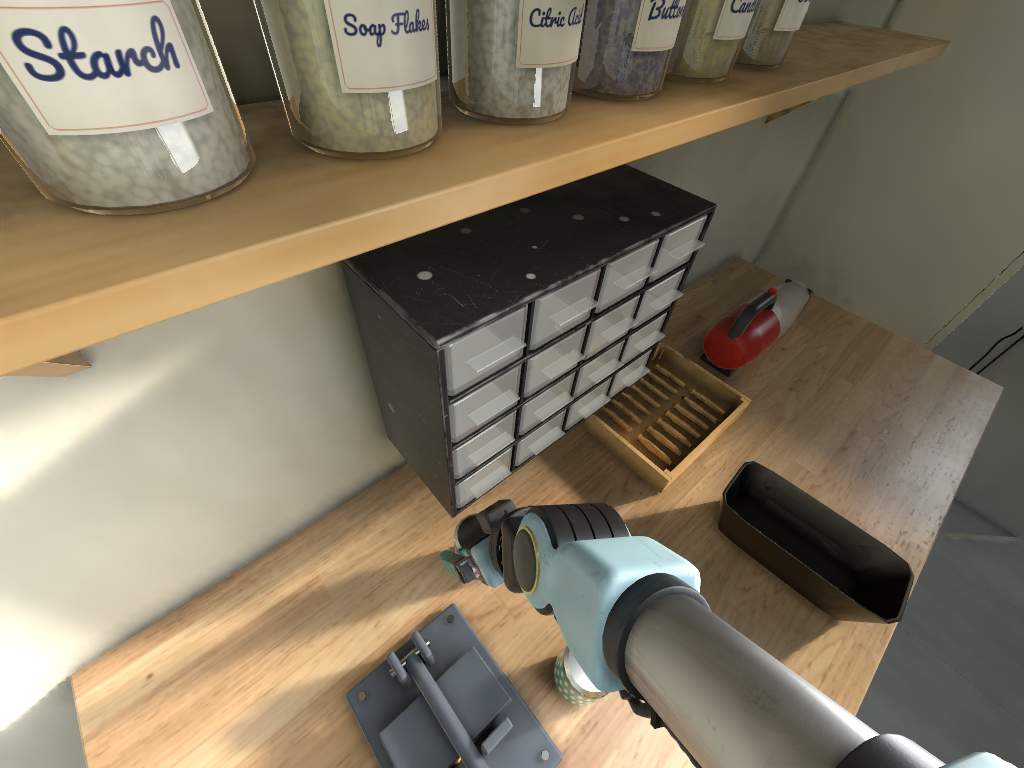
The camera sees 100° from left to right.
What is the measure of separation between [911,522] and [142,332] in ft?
3.319

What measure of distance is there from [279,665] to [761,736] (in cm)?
54.8

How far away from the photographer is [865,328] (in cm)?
100.6

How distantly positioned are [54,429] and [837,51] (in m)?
0.934

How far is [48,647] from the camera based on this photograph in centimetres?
44.6

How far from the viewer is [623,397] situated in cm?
80.1

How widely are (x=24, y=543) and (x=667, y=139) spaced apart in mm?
625

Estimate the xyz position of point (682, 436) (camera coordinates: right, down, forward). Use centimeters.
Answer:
(29.5, 9.1, 74.0)

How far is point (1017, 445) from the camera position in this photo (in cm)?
154.5

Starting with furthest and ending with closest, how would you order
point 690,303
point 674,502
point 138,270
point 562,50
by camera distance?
1. point 690,303
2. point 674,502
3. point 562,50
4. point 138,270

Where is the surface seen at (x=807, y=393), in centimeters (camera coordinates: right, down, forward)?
(58.8, 1.9, 85.2)

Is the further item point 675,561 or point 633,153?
point 633,153

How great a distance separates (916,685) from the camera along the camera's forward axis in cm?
131.6

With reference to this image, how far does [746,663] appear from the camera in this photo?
0.167m

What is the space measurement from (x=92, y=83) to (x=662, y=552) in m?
0.325

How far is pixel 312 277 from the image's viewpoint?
0.396m

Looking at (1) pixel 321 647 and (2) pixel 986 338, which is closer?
(1) pixel 321 647

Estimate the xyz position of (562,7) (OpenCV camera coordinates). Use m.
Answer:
(0.030, -0.222, 0.253)

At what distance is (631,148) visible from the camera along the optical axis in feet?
0.995

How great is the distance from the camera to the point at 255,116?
0.901 feet

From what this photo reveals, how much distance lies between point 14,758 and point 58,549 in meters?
0.362

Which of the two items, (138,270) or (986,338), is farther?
(986,338)

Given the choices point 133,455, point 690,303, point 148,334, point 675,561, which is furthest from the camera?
point 690,303
